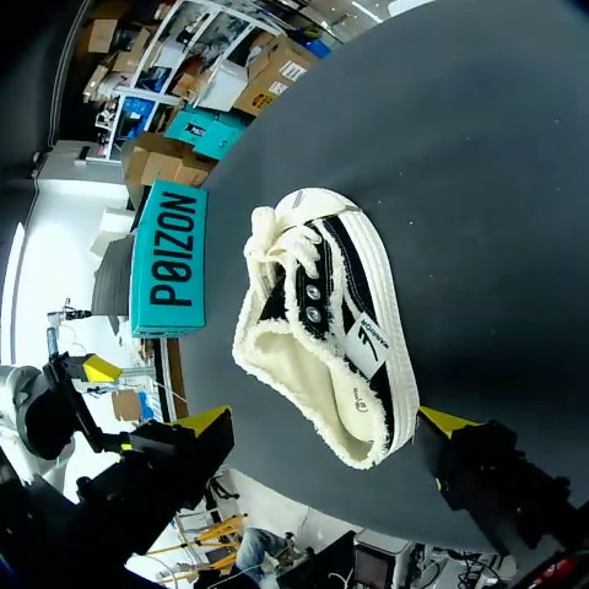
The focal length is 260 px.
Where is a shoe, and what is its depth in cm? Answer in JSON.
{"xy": [319, 338], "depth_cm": 14.9}
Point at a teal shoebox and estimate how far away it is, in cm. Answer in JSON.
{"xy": [167, 276], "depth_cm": 45.6}
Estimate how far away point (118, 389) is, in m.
1.349
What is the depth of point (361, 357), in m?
0.164
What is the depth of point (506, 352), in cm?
14.6
